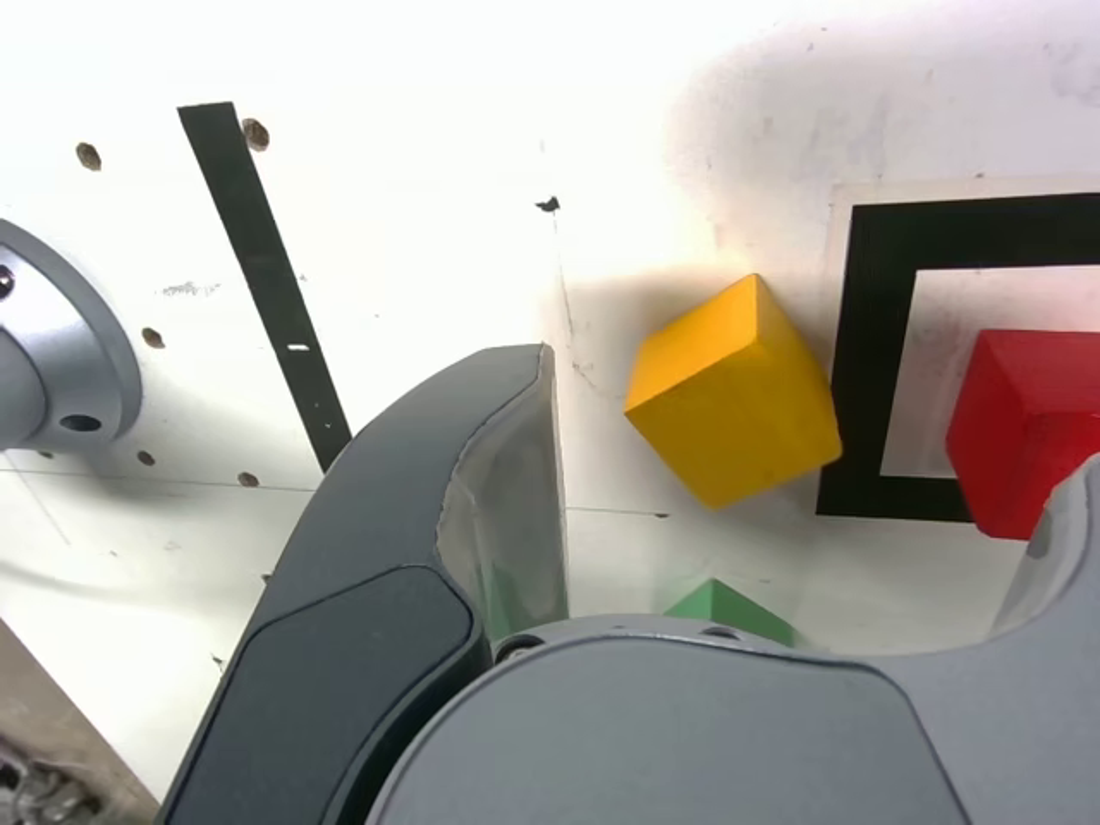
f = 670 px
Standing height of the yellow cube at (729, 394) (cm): 4.1
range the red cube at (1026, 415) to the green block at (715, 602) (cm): 13.0
